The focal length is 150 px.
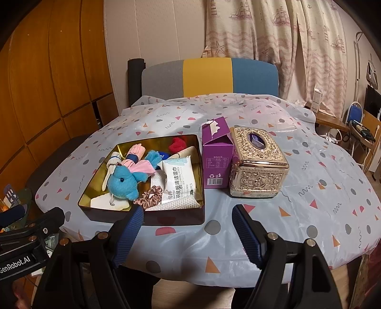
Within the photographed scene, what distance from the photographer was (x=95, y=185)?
331mm

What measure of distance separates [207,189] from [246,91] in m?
0.93

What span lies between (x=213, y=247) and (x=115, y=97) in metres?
1.76

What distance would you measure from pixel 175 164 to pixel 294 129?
57.0 centimetres

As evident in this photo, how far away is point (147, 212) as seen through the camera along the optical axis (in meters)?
0.24

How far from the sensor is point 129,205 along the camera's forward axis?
0.30 metres

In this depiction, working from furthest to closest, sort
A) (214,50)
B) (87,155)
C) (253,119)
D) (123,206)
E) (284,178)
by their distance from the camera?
1. (214,50)
2. (253,119)
3. (87,155)
4. (123,206)
5. (284,178)

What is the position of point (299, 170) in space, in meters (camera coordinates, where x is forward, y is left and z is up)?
(0.358, -0.350, -0.013)

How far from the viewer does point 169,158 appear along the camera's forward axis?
332 mm

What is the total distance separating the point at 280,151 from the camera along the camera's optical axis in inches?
10.69

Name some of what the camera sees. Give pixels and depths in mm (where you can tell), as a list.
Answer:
- red plush (177, 144): 407 mm
- gold-lined tin box (200, 176)
- patterned cloth (309, 190): 290 mm
- blue plush elephant (123, 182): 280 mm
- brown scrunchie (150, 196)
- ornate gold tissue box (258, 166): 249 mm

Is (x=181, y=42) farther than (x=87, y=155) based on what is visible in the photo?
Yes

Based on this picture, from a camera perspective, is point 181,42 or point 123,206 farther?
point 181,42

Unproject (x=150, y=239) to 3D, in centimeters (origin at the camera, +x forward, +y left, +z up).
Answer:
(24.1, 6.8, -13.7)

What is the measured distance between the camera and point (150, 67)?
1.04 meters

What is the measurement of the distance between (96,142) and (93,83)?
0.91 m

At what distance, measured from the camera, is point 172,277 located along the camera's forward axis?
0.665 feet

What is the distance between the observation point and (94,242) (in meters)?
0.06
